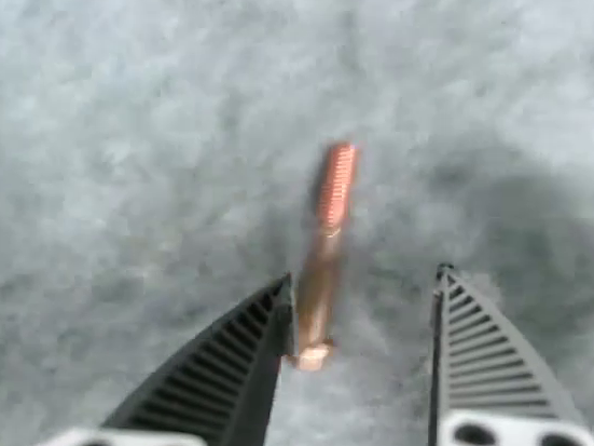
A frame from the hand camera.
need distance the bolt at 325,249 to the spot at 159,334 About 6.7 centimeters, straight-line.
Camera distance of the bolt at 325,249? The depth is 17.3 centimeters.
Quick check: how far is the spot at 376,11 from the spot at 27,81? Close to 12.4 centimeters.
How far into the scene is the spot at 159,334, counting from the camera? Roughly 17.9 centimeters from the viewpoint.
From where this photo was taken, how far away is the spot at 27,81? About 17.4 centimeters.
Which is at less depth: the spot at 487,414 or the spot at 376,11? Going with the spot at 487,414.
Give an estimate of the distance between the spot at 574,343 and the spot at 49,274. About 19.0 centimeters, straight-line.
